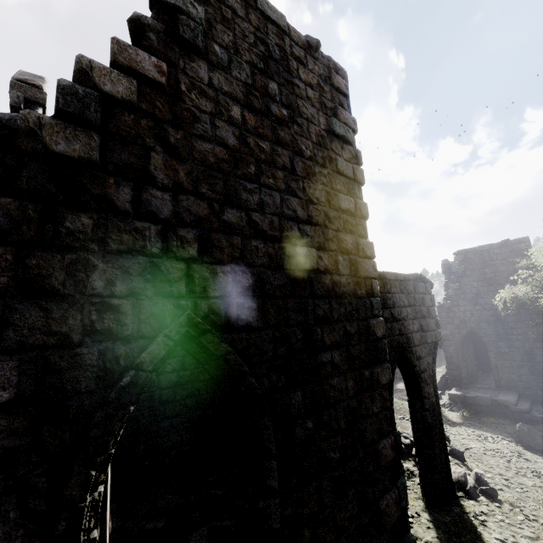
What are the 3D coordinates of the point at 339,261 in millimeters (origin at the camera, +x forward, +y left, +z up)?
(4949, -1245, 178)

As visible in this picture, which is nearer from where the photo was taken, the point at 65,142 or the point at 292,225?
the point at 65,142

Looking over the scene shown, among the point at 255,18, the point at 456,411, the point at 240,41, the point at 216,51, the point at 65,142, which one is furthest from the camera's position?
the point at 456,411

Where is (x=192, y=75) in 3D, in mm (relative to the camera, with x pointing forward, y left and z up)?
(3615, 1056, 2615)

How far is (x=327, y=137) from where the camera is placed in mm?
5453

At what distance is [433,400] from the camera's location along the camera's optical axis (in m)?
8.67

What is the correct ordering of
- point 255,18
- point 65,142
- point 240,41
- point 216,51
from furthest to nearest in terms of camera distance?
point 255,18 → point 240,41 → point 216,51 → point 65,142

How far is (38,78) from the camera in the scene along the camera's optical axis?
6.06 meters

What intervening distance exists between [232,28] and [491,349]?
75.4 ft

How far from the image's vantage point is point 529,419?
15.3 metres

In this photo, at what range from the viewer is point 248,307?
3.51m

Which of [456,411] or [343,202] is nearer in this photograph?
[343,202]

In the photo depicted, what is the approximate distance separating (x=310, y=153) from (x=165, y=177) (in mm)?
2907

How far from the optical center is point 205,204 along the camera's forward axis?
3393 mm

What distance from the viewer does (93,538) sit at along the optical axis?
7.52 ft

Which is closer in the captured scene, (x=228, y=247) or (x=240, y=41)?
(x=228, y=247)

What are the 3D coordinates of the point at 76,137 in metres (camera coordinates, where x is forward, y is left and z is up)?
(2.57, 1.84, 1.26)

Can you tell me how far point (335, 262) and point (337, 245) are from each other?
13.6 inches

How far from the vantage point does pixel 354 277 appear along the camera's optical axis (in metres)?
5.15

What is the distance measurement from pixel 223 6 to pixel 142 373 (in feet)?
17.7

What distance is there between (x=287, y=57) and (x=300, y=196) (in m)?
2.77

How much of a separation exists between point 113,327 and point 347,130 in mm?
5796

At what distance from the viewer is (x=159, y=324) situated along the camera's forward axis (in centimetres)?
279
